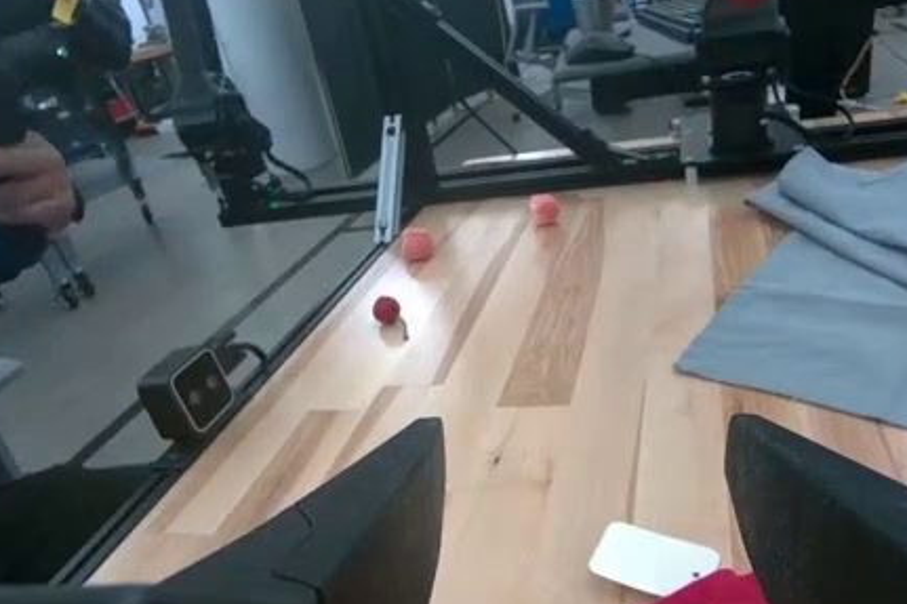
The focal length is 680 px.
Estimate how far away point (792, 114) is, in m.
0.75
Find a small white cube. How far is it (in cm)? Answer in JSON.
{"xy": [651, 558], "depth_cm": 29.2}
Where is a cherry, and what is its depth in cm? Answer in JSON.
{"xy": [388, 308], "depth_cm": 54.4}
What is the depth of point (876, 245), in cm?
50.7
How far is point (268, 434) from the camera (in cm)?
43.9
